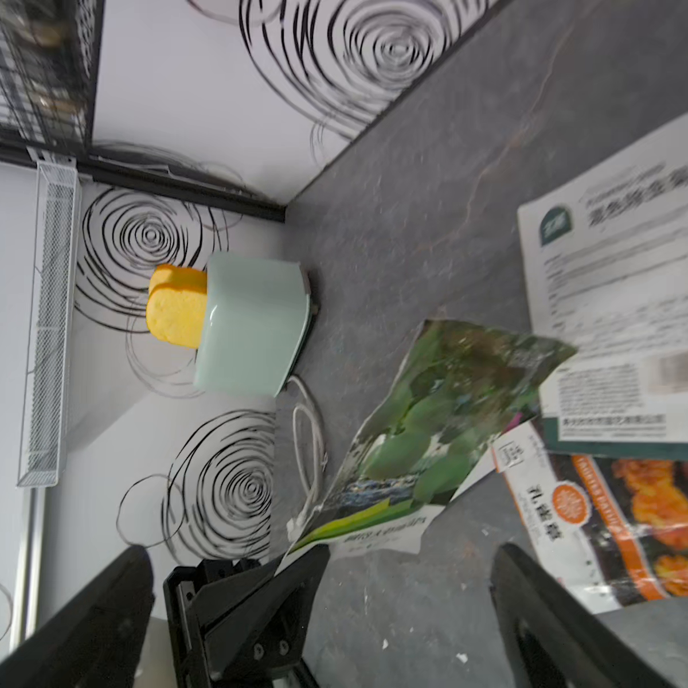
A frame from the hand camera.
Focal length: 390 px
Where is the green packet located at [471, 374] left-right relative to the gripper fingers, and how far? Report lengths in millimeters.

right: 68

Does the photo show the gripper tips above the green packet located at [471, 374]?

no

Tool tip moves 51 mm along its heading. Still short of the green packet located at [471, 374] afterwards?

yes

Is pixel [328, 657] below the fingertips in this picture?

yes

